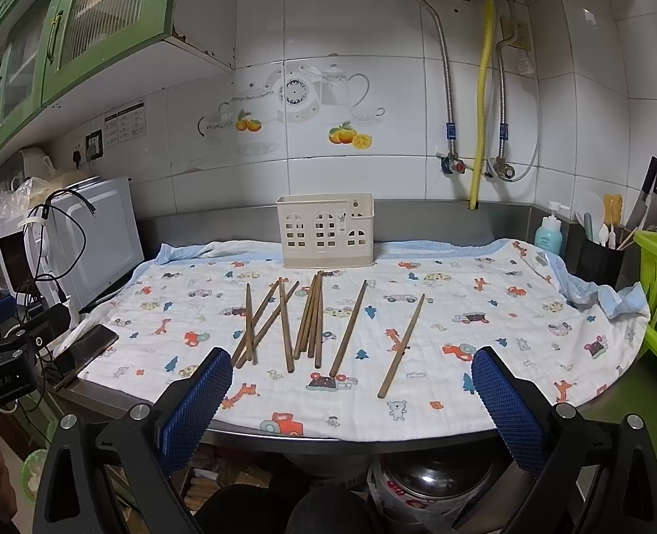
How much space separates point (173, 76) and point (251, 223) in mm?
428

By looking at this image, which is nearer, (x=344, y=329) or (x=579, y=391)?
(x=579, y=391)

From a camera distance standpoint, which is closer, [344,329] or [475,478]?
[344,329]

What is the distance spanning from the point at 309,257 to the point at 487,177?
1.613 feet

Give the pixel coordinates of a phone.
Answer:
(85, 349)

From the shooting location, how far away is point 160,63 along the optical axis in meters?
0.404

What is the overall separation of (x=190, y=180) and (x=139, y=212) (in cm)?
21.3

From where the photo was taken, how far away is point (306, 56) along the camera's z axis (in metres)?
0.562

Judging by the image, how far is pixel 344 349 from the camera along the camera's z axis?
0.375 meters

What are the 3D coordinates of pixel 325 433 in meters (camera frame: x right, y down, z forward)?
(-0.005, 0.163, 0.255)

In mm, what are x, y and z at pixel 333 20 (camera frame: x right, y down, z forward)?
(-2, -585, 518)

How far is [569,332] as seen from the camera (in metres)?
0.335

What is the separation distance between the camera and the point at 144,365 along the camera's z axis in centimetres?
34.7

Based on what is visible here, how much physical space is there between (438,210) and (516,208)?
22.6cm

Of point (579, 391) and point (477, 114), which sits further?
point (477, 114)

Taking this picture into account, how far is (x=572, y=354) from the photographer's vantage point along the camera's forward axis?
29.0 centimetres

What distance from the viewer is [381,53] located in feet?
1.796

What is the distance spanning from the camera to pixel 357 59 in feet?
1.835
